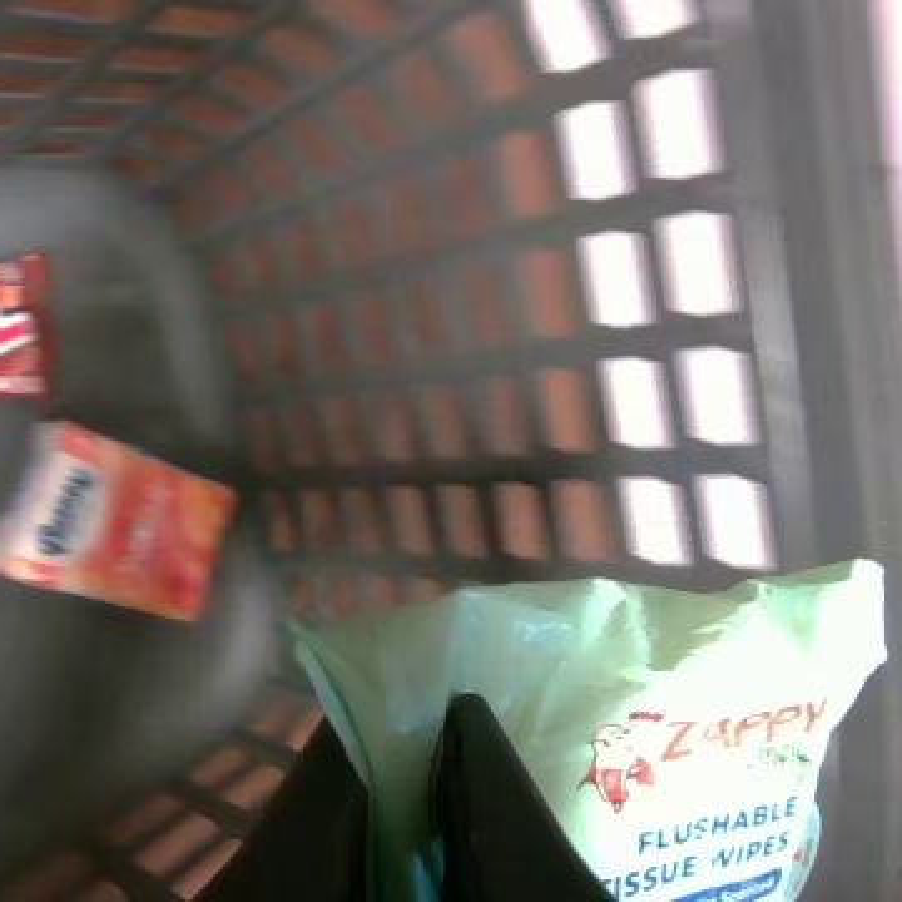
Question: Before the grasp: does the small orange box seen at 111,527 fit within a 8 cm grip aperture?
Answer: yes

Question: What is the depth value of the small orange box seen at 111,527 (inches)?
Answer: 11.0 in

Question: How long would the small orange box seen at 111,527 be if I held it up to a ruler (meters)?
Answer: 0.073 m

